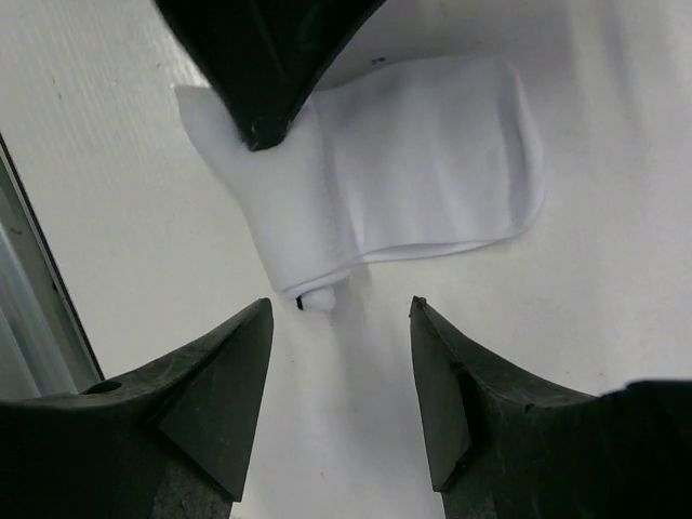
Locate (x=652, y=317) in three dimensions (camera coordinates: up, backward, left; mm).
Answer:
(-30, -213, -151)

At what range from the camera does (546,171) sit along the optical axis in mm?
201

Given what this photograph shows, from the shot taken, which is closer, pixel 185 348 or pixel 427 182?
pixel 185 348

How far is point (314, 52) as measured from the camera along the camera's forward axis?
14.1 cm

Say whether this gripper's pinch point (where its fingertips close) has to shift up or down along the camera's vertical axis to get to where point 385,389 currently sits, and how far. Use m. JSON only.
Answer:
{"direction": "down", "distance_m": 0.050}

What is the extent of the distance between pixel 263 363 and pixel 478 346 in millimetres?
68

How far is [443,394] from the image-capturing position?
9.1 cm

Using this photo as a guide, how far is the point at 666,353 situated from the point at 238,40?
24.4cm

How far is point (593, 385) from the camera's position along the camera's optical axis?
219 mm

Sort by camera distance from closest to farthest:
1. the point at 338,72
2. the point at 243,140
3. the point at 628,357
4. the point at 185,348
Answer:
the point at 185,348 → the point at 243,140 → the point at 338,72 → the point at 628,357

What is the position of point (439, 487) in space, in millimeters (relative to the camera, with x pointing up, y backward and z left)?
(-53, -98, -20)

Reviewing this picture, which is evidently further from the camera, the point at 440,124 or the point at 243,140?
the point at 440,124

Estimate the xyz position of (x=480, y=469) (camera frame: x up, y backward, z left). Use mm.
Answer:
(-33, -66, -20)

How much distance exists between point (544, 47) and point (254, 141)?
138mm

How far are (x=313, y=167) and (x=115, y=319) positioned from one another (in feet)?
0.418

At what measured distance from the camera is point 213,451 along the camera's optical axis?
89 millimetres

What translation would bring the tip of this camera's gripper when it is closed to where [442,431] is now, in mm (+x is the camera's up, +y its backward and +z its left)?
(-20, 56, -25)

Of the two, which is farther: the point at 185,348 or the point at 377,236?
the point at 377,236

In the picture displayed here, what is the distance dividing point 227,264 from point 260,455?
0.105 m

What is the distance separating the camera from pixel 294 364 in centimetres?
21.8

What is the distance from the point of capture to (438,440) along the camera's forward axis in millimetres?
98

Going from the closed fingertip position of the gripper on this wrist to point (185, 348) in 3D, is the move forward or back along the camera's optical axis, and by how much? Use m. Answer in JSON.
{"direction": "back", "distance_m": 0.049}

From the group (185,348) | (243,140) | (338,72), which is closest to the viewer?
(185,348)

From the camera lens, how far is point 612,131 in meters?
0.198

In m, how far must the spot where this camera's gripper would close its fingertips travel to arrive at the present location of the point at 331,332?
0.069

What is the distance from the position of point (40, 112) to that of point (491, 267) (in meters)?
0.227

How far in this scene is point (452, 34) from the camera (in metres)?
0.191
